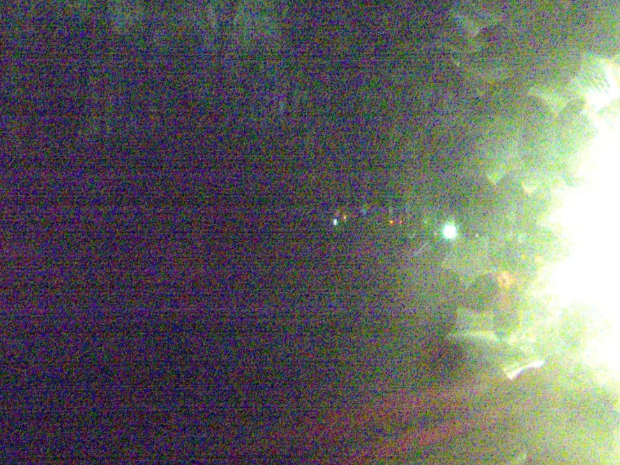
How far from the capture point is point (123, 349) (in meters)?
8.44

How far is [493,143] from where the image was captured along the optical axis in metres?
13.2

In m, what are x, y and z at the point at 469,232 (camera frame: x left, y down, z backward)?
(-2.73, 0.00, -12.26)

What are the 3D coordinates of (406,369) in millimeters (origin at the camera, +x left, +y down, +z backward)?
(-2486, 3433, -18298)

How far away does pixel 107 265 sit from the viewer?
6429mm

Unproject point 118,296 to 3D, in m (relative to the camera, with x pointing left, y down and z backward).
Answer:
(1.90, 0.61, -6.70)

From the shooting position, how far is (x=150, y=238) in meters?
6.14

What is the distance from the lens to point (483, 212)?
13251 millimetres

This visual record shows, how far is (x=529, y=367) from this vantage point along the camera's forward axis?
12.5 m

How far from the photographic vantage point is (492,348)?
38.5 feet

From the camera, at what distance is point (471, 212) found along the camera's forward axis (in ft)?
38.4

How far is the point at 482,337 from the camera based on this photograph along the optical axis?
38.9 ft
